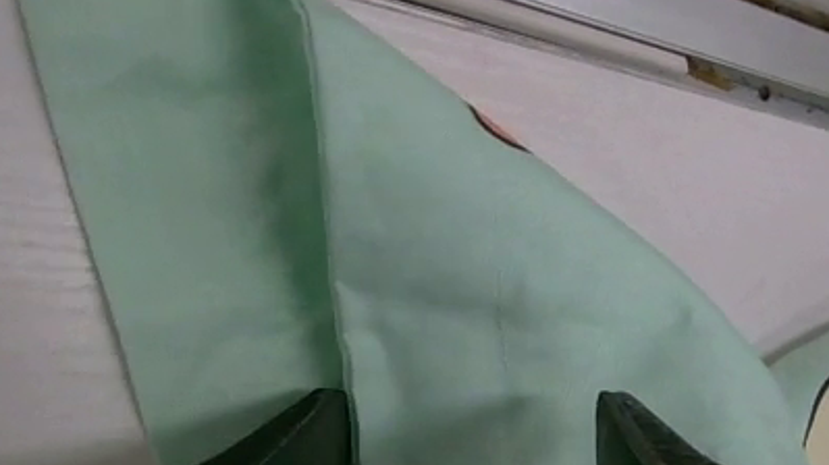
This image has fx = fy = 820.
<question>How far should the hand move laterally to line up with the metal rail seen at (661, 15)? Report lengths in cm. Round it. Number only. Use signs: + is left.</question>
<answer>-5</answer>
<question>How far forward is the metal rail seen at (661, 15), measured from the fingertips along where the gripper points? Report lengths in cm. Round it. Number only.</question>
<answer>10</answer>
